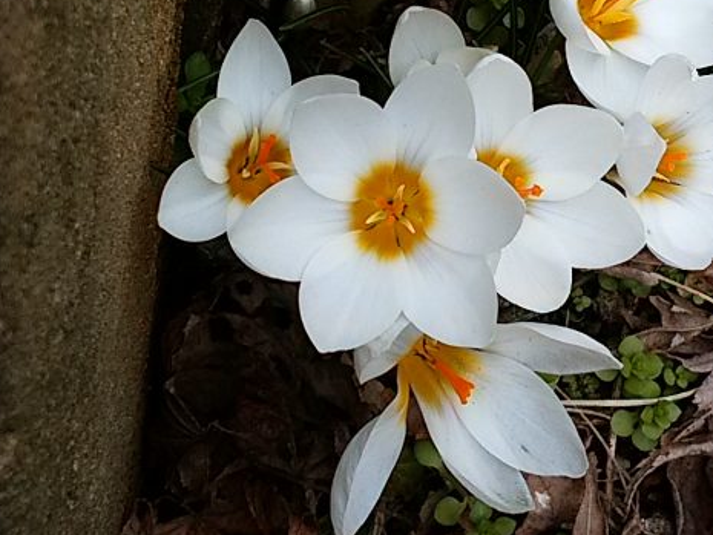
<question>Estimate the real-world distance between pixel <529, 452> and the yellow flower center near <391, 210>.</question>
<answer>About 5.8 centimetres apart.</answer>
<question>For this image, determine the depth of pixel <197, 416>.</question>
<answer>42.3 centimetres.</answer>
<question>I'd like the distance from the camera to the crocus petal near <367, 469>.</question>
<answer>Around 35.4 centimetres.</answer>
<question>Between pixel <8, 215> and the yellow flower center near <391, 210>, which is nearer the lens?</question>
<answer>Pixel <8, 215> is nearer.</answer>
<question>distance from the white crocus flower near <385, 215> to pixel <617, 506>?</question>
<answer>My estimate is 14.1 centimetres.</answer>
